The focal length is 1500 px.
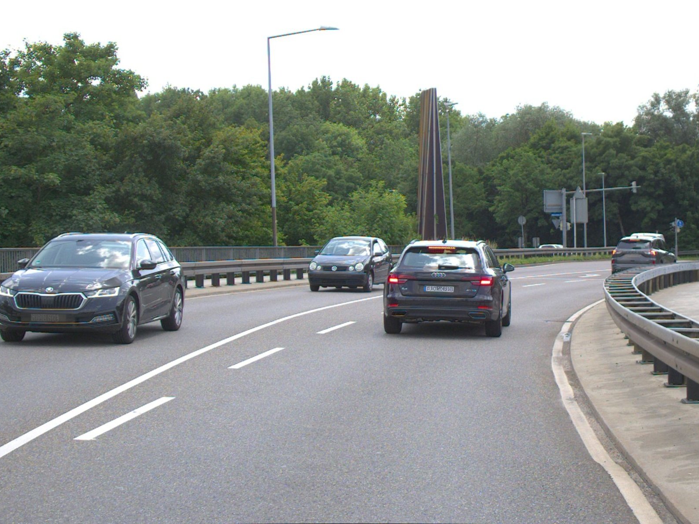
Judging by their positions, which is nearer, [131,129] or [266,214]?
[131,129]

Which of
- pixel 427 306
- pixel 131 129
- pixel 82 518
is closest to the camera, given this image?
pixel 82 518

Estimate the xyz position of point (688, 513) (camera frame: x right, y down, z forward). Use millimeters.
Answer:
(1825, 1346, 8058)

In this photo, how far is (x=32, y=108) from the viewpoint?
50.4 meters

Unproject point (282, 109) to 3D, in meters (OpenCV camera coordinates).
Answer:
(-2.37, -5.40, 53.28)

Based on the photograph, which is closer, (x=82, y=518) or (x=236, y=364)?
(x=82, y=518)

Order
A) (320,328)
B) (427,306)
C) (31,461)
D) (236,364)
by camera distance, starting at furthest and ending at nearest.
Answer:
(320,328) > (427,306) > (236,364) > (31,461)

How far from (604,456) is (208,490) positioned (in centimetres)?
314

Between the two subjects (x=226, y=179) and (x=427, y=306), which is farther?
(x=226, y=179)

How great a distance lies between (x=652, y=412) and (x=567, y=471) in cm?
283

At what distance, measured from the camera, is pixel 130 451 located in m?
10.4

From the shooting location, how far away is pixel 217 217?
2045 inches

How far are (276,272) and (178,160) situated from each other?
10675 millimetres

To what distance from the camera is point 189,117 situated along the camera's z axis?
56.4 meters

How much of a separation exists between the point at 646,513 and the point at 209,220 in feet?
146

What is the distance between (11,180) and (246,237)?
8.76m

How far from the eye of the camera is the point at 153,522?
8009 mm

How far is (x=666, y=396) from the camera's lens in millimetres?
13439

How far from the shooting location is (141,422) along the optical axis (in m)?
12.0

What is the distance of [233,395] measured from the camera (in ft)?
46.5

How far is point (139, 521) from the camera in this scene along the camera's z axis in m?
7.98

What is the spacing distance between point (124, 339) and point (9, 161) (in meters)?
30.7

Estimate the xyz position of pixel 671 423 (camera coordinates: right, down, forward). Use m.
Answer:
(2.52, 1.26, 11.69)
